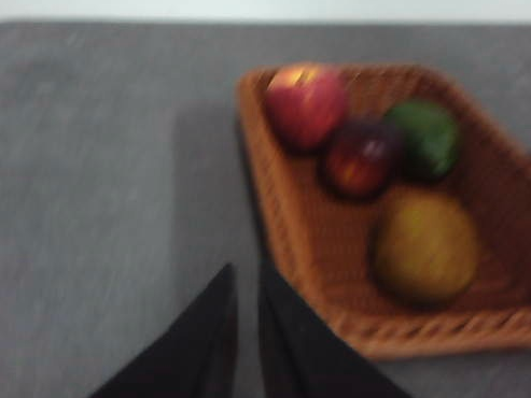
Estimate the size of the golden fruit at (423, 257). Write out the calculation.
Real size ≈ 7.1 cm
Opposite edges: (413, 302), (440, 193)
Size in pixels = √((440 - 413)² + (302 - 193)²) = 112 px
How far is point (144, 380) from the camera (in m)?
0.074
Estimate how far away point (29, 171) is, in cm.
40.2
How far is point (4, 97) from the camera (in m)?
0.499
